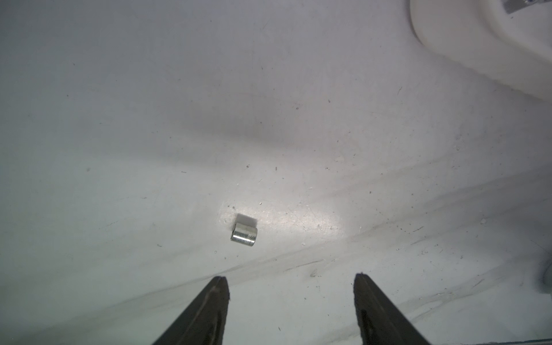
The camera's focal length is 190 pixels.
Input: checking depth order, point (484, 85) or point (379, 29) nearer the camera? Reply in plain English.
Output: Of point (379, 29) and point (484, 85), the one nearer the lens is point (379, 29).
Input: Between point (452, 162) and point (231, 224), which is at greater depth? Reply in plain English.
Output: Of point (452, 162) and point (231, 224), the one farther from the camera is point (452, 162).
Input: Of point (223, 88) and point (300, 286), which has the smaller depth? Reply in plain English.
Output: Comparing point (223, 88) and point (300, 286), the smaller distance from the camera belongs to point (223, 88).
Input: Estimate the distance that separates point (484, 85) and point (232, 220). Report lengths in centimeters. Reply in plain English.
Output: distance from point (484, 85) to point (232, 220) is roughly 26.2 centimeters
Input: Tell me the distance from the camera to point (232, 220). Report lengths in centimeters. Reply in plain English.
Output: From the look of it, point (232, 220) is 17.4 centimeters from the camera.
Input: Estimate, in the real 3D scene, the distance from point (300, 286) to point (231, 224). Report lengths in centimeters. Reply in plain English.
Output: The real-world distance between point (300, 286) and point (231, 224) is approximately 10.1 centimeters.
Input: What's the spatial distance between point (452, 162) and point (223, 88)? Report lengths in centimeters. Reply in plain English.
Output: Taking depth into account, point (452, 162) and point (223, 88) are 23.2 centimeters apart.
